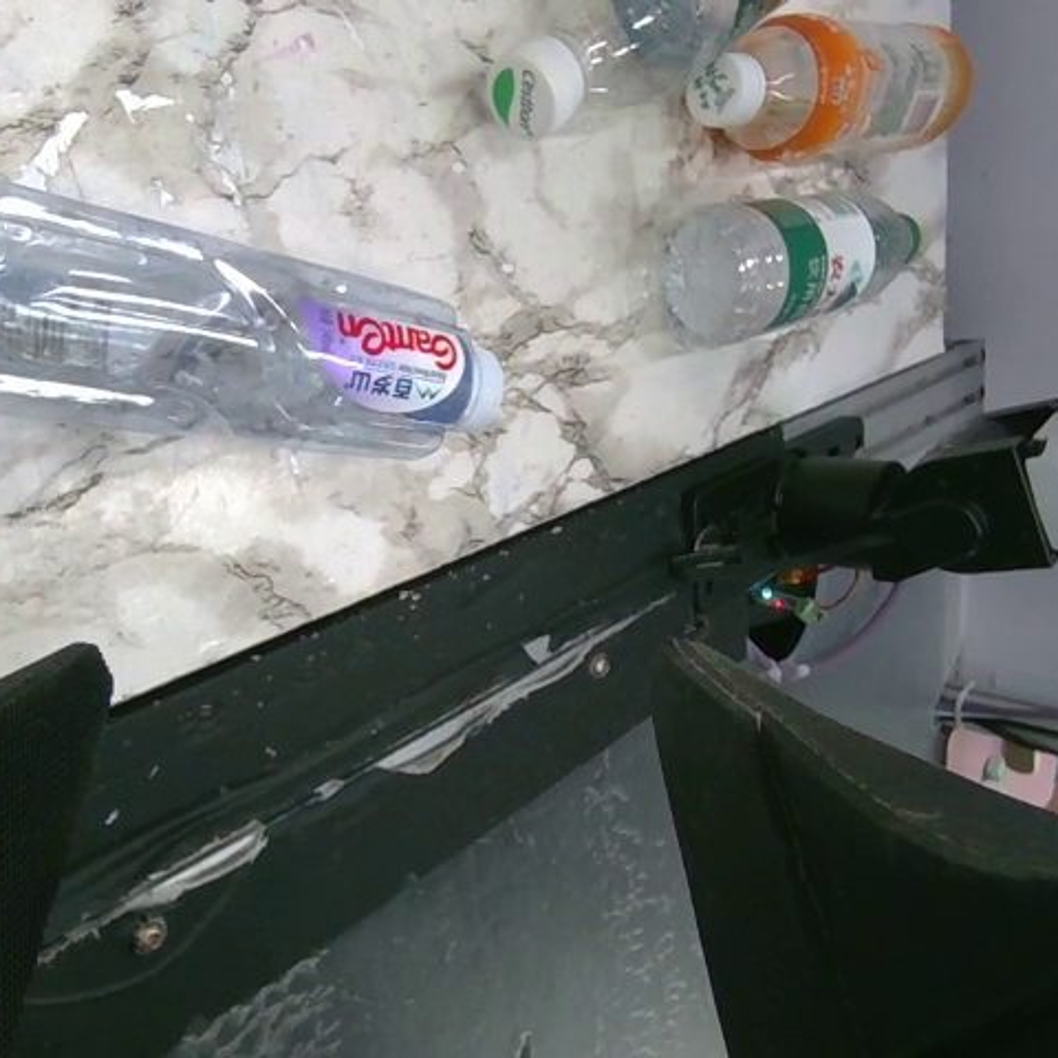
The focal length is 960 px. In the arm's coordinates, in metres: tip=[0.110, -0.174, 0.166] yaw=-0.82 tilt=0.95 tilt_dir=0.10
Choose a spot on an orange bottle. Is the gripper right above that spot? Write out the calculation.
Orange bottle: pixel (825, 87)
Where the gripper would land: (18, 530)
Gap right in the image ≈ 0.346 m
Gap up in the image ≈ 0.170 m
Image right, in the arm's axes = (cos(yaw), sin(yaw)) = (cos(-0.82), sin(-0.82)) = (0.682, -0.731)
Image up, in the arm's axes = (-sin(yaw), cos(yaw)) = (0.731, 0.682)
Move = gap right × image right + gap up × image up = 0.346 × (0.682, -0.731) + 0.170 × (0.731, 0.682) = (0.360, -0.137) m
Target = tip + move = (0.110, -0.174) + (0.360, -0.137) = (0.470, -0.311) m
Distance to move = √(0.360² + (-0.137)²) = 0.385 m
Lined up (within 0.02 m)? 0.385 ≥ 0.02, so no
